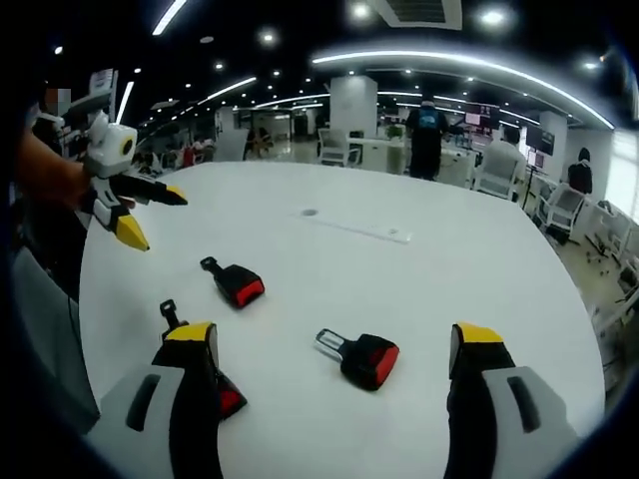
**Question:** In this picture, how far from the camera is pixel (240, 385), in meters?
**Answer:** About 0.163 metres.

**Question:** What depth does the camera see pixel (422, 309) at, in meters?
**Answer:** About 0.253 metres.

**Question:** Order pixel (356, 398) and pixel (244, 112) by distance to the camera: which is closest?
**Answer:** Pixel (356, 398).

**Question:** What's the camera's distance to pixel (438, 257), in meters?
**Answer:** About 0.357 metres.

**Question:** How much distance separates the camera from pixel (339, 330), in meters?
**Answer:** About 0.233 metres.

